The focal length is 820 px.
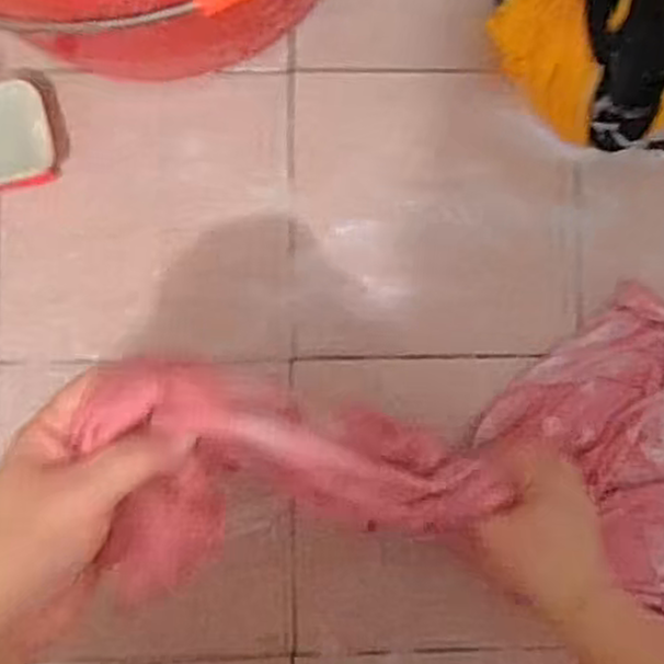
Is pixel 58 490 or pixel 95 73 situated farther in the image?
pixel 95 73

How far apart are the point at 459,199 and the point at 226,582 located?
31.0 centimetres

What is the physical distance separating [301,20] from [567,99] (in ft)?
0.63

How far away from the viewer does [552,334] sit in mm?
566

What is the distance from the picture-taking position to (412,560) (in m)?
0.55

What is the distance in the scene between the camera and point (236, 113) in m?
0.58

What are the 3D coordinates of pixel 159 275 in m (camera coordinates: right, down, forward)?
(-0.120, -0.039, 0.575)

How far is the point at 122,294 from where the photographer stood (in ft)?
1.88

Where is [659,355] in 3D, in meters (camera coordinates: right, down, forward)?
(0.226, 0.016, 0.559)

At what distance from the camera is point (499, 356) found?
567 mm

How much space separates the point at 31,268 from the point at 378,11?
30.0cm

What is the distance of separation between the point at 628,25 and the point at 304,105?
0.712 feet

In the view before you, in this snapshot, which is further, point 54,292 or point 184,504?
point 54,292

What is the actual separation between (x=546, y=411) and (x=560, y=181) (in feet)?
0.53

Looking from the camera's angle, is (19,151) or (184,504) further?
(19,151)

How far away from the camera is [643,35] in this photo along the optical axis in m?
0.49

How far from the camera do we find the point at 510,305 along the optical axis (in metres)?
0.57

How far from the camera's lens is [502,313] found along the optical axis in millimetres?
569

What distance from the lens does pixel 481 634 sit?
1.759 feet

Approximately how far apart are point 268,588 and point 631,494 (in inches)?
10.06

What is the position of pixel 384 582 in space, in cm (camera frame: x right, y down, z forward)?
(3.6, 17.0, 55.4)
